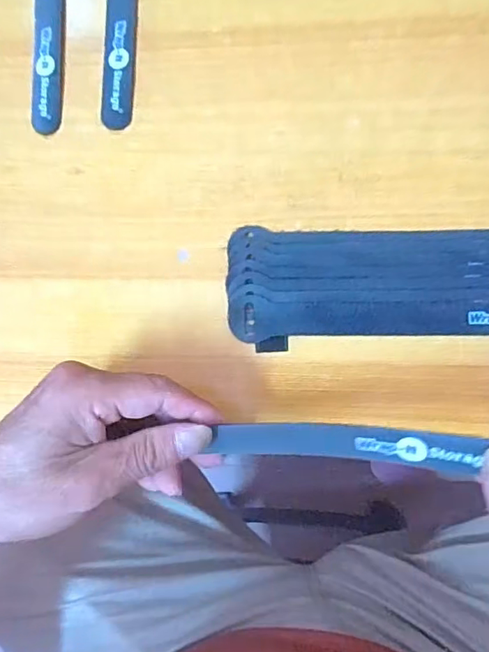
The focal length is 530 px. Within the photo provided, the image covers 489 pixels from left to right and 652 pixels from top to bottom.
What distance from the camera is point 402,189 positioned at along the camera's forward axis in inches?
12.93

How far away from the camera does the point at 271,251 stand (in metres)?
0.32

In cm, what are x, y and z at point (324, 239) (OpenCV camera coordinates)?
(4.6, -4.9, 32.6)

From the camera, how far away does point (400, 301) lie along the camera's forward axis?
1.034 feet

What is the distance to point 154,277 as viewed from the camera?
13.10 inches

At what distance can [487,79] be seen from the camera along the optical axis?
33.2 cm

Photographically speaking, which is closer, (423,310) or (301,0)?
(423,310)

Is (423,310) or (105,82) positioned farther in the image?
(105,82)

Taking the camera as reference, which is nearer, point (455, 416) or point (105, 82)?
point (455, 416)

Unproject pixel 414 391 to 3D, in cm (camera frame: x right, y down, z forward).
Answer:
(9.7, 3.9, 31.2)

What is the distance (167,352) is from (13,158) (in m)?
0.16

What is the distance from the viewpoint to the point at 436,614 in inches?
14.86

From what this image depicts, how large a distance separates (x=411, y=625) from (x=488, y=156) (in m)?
0.31

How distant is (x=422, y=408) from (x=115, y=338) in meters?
0.19

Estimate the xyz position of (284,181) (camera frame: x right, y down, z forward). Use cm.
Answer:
(2.3, -8.5, 33.4)

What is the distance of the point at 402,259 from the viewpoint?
32.1 centimetres

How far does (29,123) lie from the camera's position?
350 mm

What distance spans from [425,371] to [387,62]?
0.18 metres

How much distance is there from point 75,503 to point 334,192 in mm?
227

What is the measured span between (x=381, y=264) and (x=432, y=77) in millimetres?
113

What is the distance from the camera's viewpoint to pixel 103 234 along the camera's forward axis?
33.9 centimetres
